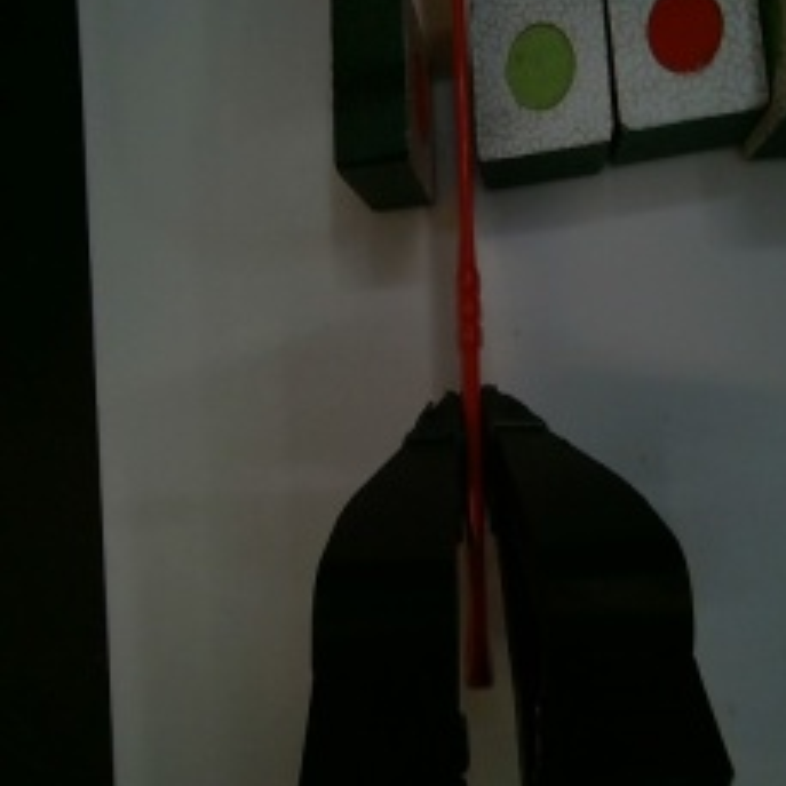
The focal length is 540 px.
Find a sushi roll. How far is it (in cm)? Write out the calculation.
Position in the image: (578, 66)
Opposite edges: (476, 87), (609, 76)
Span in pixels = √((609 - 476)² + (87 - 76)²) = 133 px
Real span ≈ 3.4 cm
Depth = focal length × real span / span in pixels = 540 × 3.4 / 133 = 13.8 cm
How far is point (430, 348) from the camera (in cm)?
16.7
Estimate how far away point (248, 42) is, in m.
0.184
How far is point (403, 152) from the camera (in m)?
0.134
